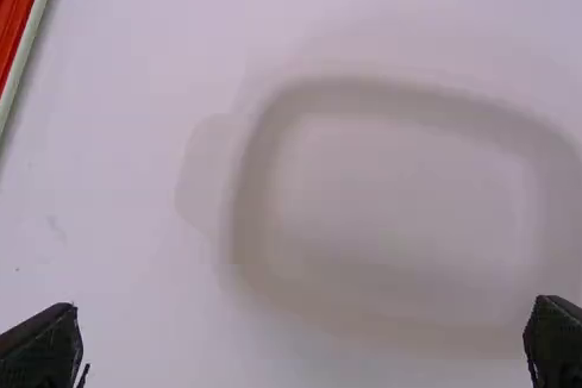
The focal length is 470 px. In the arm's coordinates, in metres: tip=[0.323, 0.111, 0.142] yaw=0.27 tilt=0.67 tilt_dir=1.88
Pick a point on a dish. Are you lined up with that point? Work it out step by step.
Dish: pixel (398, 204)
Spot straight below the gripper: (319, 283)
Gap right in the image ≈ 0.046 m
Gap up in the image ≈ 0.044 m
Image right, in the arm's axes = (cos(yaw), sin(yaw)) = (cos(0.27), sin(0.27)) = (0.964, 0.267)
Image up, in the arm's axes = (-sin(yaw), cos(yaw)) = (-0.267, 0.964)
Move = gap right * image right + gap up * image up = 0.046 * (0.964, 0.267) + 0.044 * (-0.267, 0.964) = (0.033, 0.055) m
Target = tip + move = (0.323, 0.111) + (0.033, 0.055) = (0.356, 0.166) m
Length of the move = sqrt(0.033^2 + 0.055^2) = 0.064 m
Lined up (within 0.02 m)? 0.064 >= 0.02, so no
